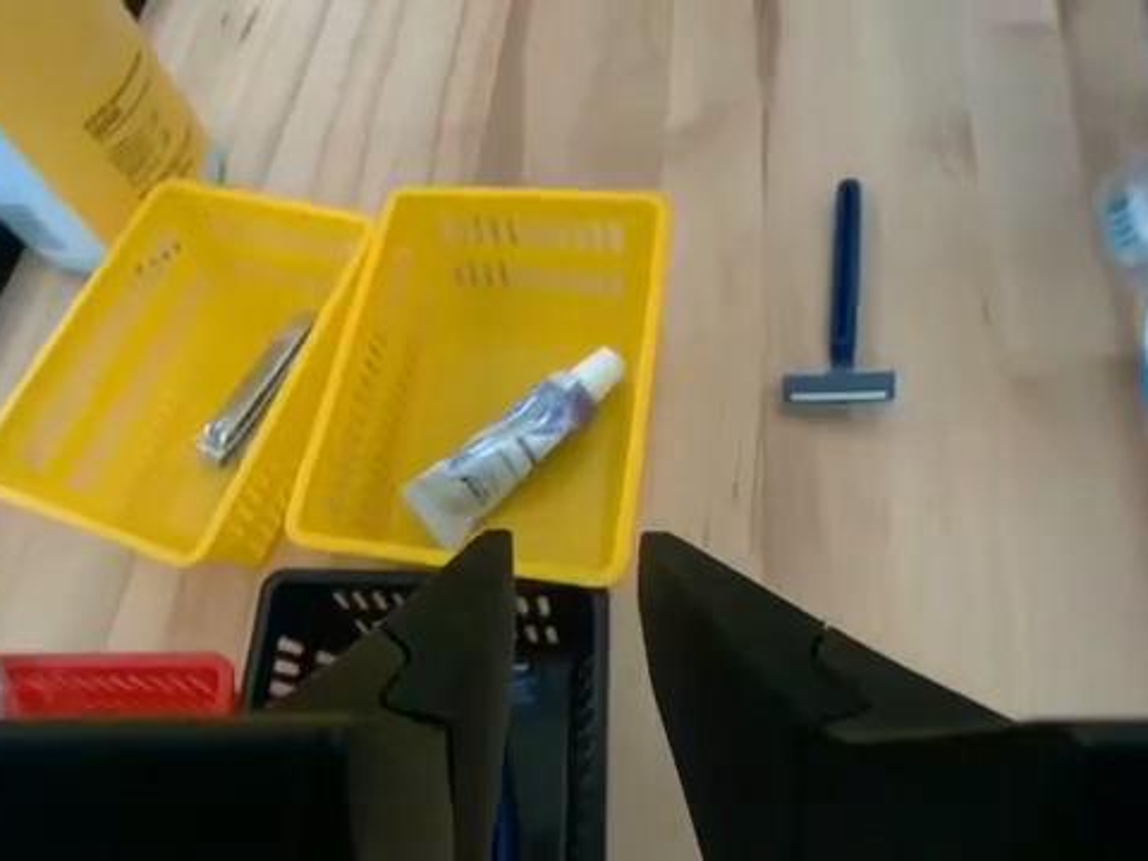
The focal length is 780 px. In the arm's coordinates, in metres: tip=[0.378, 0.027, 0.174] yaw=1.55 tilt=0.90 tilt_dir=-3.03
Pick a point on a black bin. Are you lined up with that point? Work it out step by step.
Black bin: at (558, 678)
Spot straight below the gripper: (629, 761)
Error right in the image ~ -0.023 m
Error up in the image ~ 0.027 m
Image right, in the arm's axes = (cos(yaw), sin(yaw)) = (cos(1.55), sin(1.55)) = (0.021, 1.000)
Image up, in the arm's axes = (-sin(yaw), cos(yaw)) = (-1.000, 0.021)
Move = error right * image right + error up * image up = -0.023 * (0.021, 1.000) + 0.027 * (-1.000, 0.021) = (-0.027, -0.022) m
New position = tip + move = (0.378, 0.027) + (-0.027, -0.022) = (0.351, 0.005) m
Length of the move = sqrt((-0.027)**2 + (-0.022)**2) = 0.035 m
Lined up (within 0.02 m)? 0.035 >= 0.02, so no
